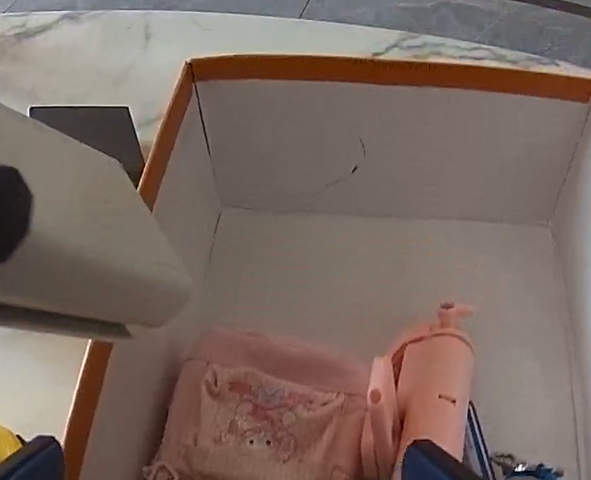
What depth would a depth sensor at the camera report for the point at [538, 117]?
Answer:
The point at [538, 117] lies at roughly 30.1 centimetres from the camera.
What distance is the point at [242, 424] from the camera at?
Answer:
Along the camera's viewing axis, the point at [242, 424] is 25.1 centimetres out.
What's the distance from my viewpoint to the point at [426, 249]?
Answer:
The camera sees the point at [426, 249] at a depth of 35.4 centimetres.
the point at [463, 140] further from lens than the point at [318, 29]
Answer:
No
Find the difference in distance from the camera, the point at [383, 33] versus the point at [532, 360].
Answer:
The point at [383, 33] sits deeper in the scene than the point at [532, 360], by 19.9 centimetres.
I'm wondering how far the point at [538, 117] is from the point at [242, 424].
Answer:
The distance from the point at [242, 424] to the point at [538, 117] is 20.9 centimetres.
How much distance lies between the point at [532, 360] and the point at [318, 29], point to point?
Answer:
Measured point to point, the point at [532, 360] and the point at [318, 29] are 33.2 centimetres apart.
